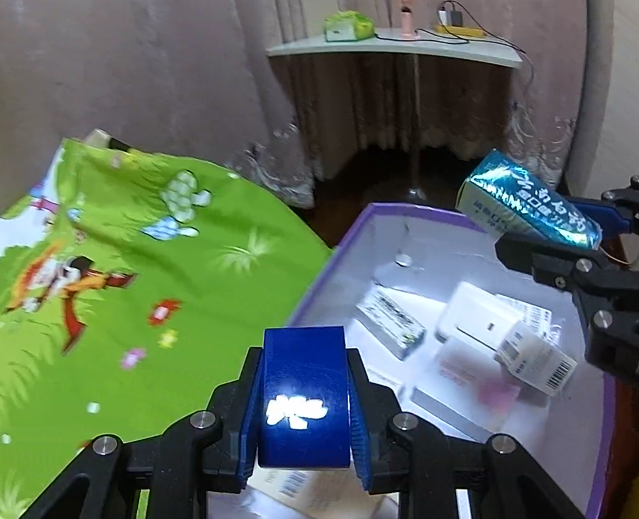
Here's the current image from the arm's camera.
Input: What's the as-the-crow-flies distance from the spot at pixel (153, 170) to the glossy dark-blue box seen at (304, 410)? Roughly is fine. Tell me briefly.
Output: About 34 centimetres apart.
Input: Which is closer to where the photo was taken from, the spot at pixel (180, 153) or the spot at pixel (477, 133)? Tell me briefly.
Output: The spot at pixel (180, 153) is nearer the lens.
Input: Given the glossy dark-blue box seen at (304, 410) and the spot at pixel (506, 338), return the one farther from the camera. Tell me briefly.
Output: I think the spot at pixel (506, 338).
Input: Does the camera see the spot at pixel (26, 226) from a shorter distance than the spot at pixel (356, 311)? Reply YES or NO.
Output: NO
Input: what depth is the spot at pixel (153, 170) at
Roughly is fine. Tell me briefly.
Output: Estimated at 33 centimetres.
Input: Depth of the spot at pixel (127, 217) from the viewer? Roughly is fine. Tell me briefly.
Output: That's 36 centimetres.
